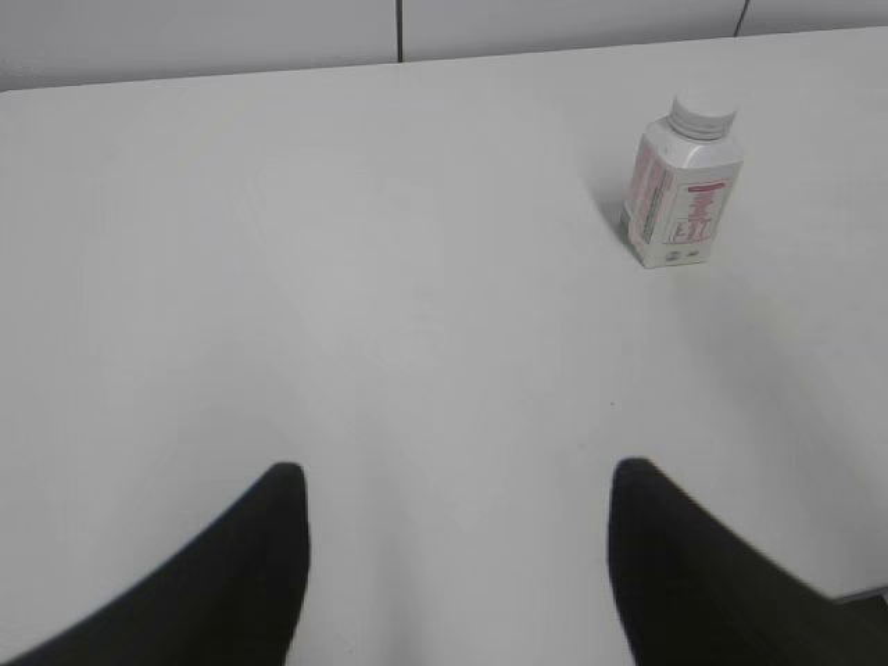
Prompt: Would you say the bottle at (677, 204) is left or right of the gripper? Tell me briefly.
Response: The bottle at (677, 204) is positioned to the gripper's right.

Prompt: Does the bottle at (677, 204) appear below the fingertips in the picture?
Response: No.

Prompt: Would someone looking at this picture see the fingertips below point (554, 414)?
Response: Yes.

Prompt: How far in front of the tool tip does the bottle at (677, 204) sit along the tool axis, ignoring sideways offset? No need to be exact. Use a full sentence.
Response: The remaining forward travel before the fingers are even with the bottle at (677, 204) is 33 centimetres.

